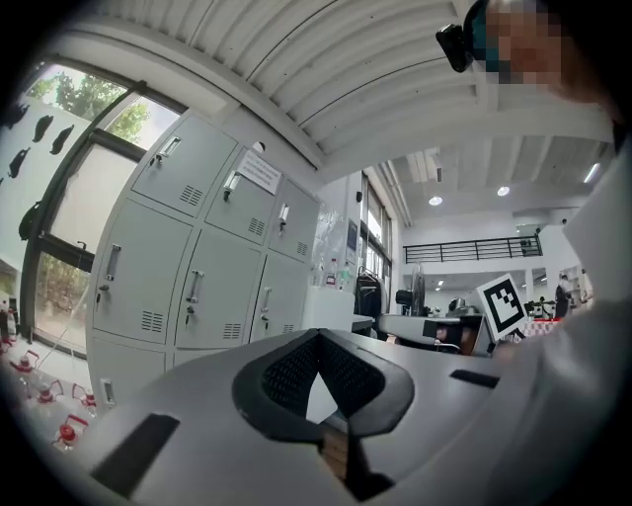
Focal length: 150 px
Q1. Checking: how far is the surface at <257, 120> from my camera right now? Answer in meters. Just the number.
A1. 1.12

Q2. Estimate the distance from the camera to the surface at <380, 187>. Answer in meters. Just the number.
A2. 4.32

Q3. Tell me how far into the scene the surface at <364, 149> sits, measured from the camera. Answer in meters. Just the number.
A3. 1.32

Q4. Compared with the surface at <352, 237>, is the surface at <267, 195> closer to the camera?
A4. Yes.

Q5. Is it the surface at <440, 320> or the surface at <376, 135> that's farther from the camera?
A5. surface at <376, 135>

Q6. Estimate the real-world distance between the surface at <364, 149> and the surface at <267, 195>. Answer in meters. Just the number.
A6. 1.26

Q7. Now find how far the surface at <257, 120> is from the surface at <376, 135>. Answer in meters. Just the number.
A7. 1.20

